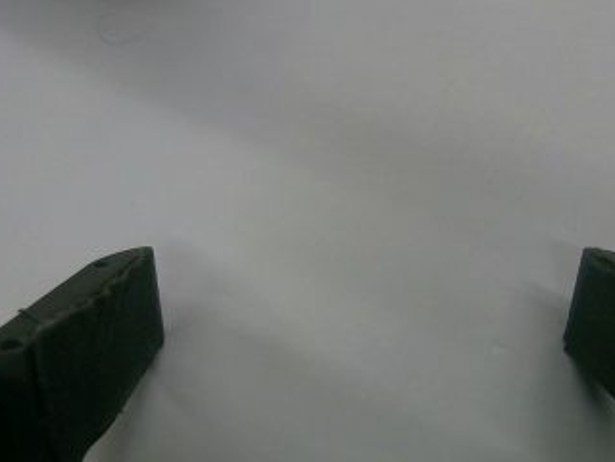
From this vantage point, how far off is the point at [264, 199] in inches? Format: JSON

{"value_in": 4.4}

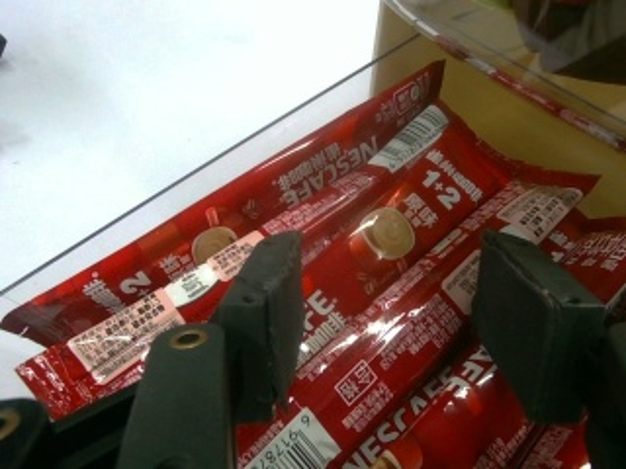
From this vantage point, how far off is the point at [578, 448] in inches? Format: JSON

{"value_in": 2.6}

